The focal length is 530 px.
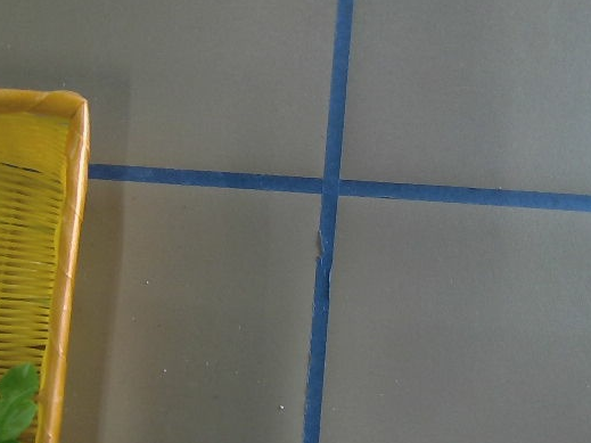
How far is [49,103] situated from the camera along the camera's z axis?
0.284m

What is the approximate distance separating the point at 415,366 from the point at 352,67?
0.193 meters

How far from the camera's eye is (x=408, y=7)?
13.41 inches

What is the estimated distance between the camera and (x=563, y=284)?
32.4cm

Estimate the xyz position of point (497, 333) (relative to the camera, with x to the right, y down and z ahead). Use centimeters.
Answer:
(12.5, 6.9, 32.4)

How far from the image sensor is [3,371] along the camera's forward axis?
1.090 ft

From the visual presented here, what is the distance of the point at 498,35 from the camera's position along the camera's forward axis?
1.101 feet

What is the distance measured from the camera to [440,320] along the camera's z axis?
1.072 ft

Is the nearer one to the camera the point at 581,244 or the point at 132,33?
the point at 581,244

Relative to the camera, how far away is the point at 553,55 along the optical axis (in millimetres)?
333

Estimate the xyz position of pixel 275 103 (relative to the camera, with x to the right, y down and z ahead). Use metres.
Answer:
(-0.013, -0.076, 0.342)

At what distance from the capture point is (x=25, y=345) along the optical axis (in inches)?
13.13

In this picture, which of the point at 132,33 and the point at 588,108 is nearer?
the point at 588,108

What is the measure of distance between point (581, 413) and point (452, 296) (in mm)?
105

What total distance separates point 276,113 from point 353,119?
50 millimetres

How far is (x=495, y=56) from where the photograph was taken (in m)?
0.335

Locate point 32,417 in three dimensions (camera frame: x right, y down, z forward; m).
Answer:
(-0.158, 0.118, 0.311)

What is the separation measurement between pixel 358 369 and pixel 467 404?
2.77 inches

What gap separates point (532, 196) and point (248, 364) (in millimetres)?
207

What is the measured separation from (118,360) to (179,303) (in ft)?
0.176

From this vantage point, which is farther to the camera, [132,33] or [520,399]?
[132,33]
